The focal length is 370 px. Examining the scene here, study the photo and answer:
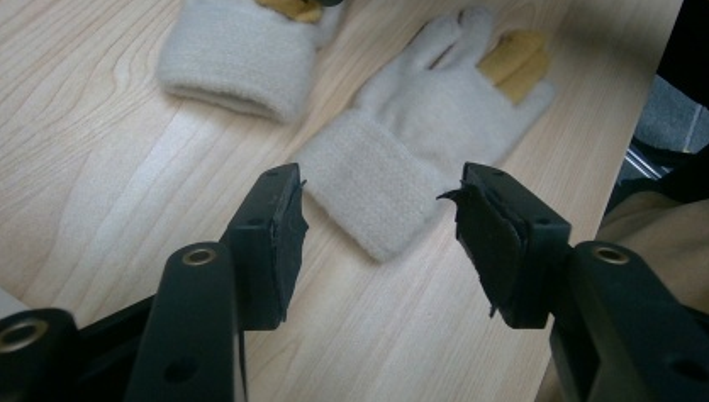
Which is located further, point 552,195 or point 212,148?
point 552,195

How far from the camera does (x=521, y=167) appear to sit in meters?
0.239

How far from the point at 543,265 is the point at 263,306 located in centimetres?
6.2

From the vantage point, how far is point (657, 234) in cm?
25.8

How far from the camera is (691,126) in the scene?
126.6cm

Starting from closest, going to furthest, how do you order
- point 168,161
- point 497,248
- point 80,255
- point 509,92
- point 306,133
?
point 497,248
point 80,255
point 168,161
point 306,133
point 509,92

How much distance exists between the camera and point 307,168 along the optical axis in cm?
18.8

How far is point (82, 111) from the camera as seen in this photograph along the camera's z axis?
0.596 feet

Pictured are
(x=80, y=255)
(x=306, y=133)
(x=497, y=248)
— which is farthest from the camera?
(x=306, y=133)

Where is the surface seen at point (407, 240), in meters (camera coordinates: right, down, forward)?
(0.028, 0.020, 0.190)

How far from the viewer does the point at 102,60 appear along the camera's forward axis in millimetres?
192

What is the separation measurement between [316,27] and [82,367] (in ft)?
0.684

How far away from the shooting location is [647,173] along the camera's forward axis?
1.108m

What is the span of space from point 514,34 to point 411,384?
9.39 inches

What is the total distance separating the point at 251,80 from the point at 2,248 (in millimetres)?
132

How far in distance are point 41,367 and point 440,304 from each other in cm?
17.6

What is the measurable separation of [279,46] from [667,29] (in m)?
0.352

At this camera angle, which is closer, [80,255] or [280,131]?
[80,255]

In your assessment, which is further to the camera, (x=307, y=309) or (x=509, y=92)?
(x=509, y=92)

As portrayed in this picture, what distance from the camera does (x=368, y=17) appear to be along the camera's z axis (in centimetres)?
24.4

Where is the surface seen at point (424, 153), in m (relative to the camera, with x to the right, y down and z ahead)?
(0.037, -0.025, 0.196)

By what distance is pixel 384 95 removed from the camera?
21.0 centimetres

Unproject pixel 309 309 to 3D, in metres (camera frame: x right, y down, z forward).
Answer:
(-0.022, 0.054, 0.182)
